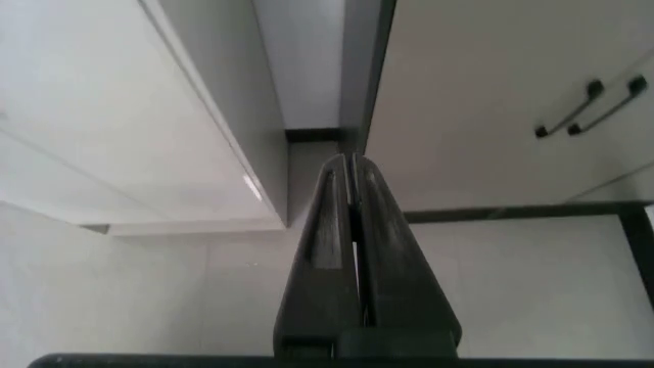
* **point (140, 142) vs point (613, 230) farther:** point (613, 230)
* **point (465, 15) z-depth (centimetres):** 32.6
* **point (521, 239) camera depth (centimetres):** 106.3
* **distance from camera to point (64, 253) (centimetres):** 104.1
